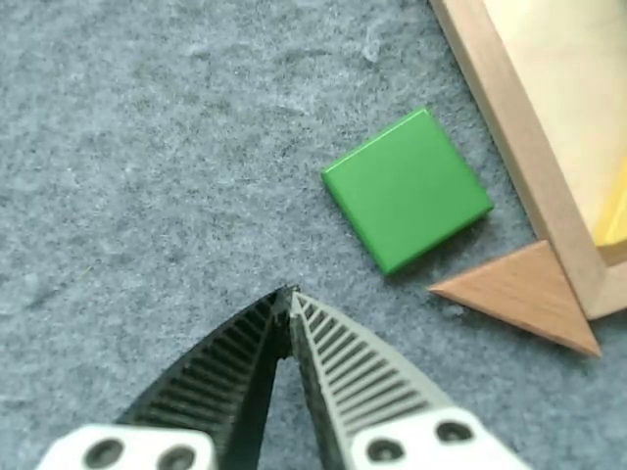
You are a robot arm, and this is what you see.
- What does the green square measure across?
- 1.4 inches
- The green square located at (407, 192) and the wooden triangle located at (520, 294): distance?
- 1.6 inches
